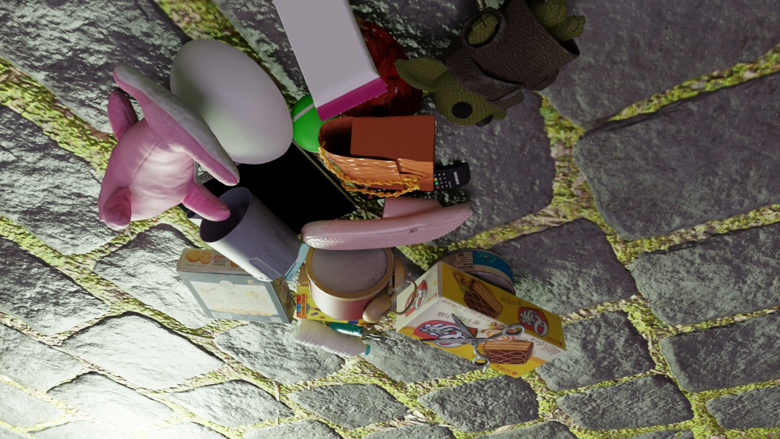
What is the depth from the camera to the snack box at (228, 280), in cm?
85.5
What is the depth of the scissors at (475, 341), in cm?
77.5
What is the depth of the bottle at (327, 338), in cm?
96.9
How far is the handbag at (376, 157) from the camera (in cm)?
59.5
